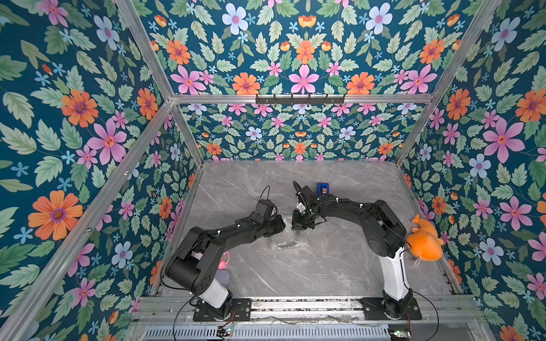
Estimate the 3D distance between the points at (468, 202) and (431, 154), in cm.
28.5
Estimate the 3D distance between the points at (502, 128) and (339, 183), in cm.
64.2
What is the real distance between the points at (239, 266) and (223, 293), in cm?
23.1
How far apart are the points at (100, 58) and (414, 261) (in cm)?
128.4
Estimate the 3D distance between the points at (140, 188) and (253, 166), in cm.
55.8
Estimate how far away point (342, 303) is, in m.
0.764
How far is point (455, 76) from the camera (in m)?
0.858
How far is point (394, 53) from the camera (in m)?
0.819
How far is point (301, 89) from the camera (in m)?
0.934
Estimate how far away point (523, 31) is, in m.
0.614
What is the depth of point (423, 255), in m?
0.816
